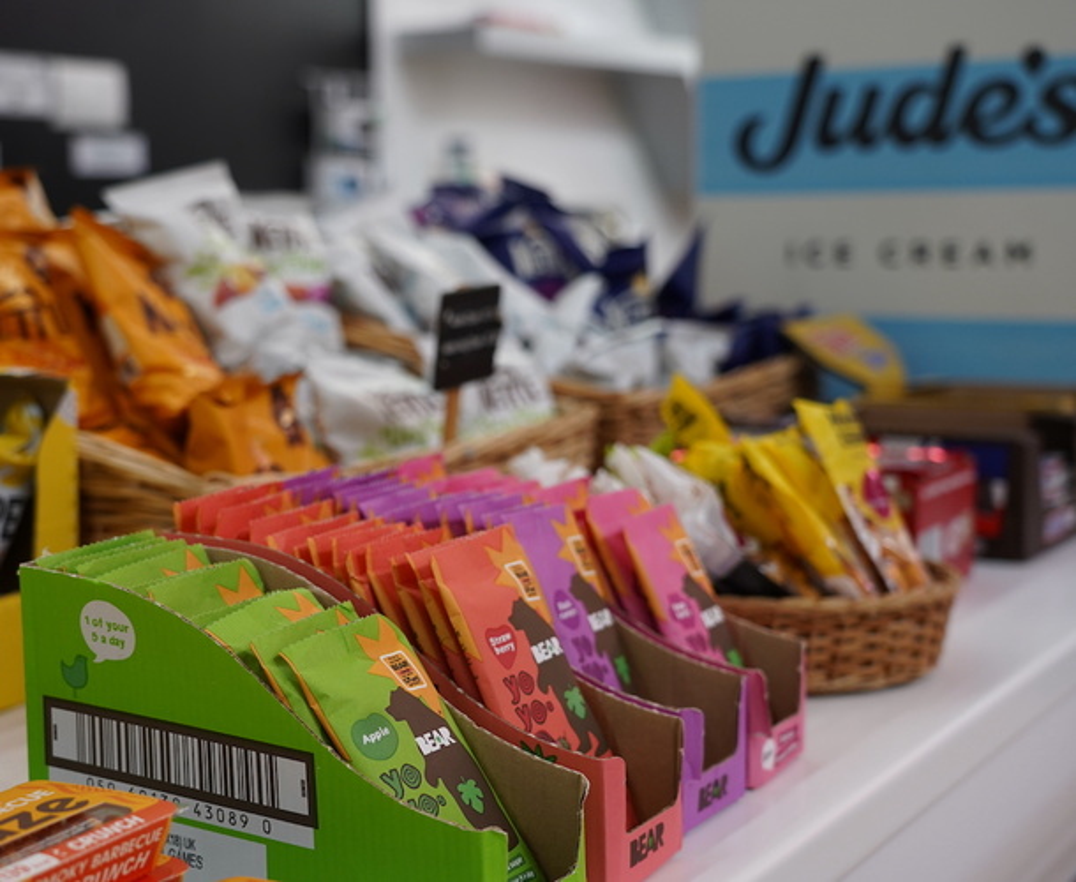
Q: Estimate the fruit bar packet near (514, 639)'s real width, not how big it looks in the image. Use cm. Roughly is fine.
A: Somewhere near 5 centimetres.
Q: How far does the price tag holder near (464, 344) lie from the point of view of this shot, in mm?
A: That's 1510 millimetres.
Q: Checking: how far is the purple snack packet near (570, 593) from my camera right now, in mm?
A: That's 1138 millimetres.
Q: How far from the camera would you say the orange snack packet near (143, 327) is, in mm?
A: Estimated at 1498 millimetres.
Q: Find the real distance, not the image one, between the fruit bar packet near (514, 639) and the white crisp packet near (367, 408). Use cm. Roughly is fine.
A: Straight line: 50 centimetres.
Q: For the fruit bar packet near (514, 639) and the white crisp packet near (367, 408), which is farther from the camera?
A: The white crisp packet, it's more distant.
